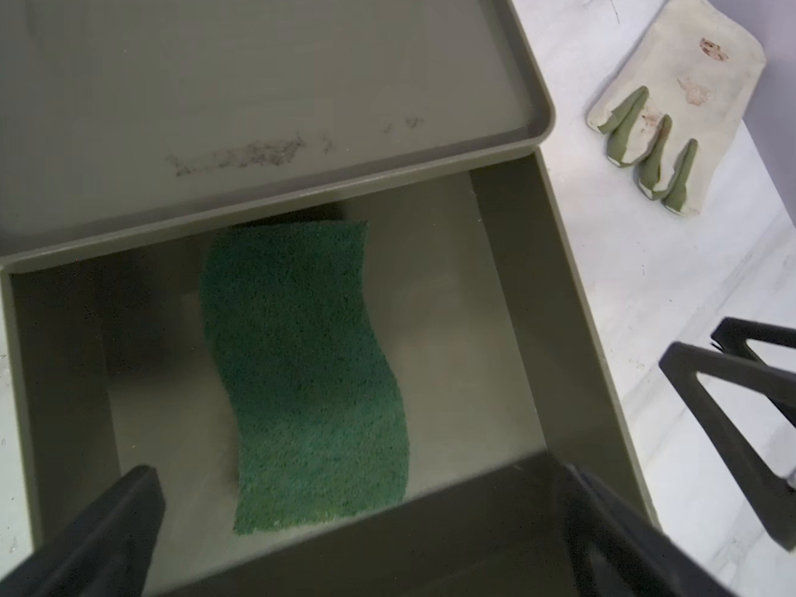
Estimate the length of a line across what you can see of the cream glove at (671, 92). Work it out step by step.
True size ≈ 14.0 cm
Edge pixels: (627, 61), (734, 137)
Size in pixels = √((734 - 627)² + (137 - 61)²) = 131 px
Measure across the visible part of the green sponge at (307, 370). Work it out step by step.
True size ≈ 6.5 cm
Edge pixels: (224, 384), (385, 359)
Size in pixels = √((385 - 224)² + (384 - 359)²) = 163 px
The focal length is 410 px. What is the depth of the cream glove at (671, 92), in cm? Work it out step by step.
Distance = focal length × true size / size in pixels = 410 × 14.0 / 131 = 43.8 cm
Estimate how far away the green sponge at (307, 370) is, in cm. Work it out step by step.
Distance = focal length × true size / size in pixels = 410 × 6.5 / 163 = 16.3 cm
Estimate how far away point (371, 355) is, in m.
0.17
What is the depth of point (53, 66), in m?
0.14
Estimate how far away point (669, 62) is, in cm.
45.1
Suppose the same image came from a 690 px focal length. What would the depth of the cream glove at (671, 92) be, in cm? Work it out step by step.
Distance = focal length × true size / size in pixels = 690 × 14.0 / 131 = 73.7 cm
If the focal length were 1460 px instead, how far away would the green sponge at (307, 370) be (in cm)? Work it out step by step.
Distance = focal length × true size / size in pixels = 1460 × 6.5 / 163 = 58.2 cm
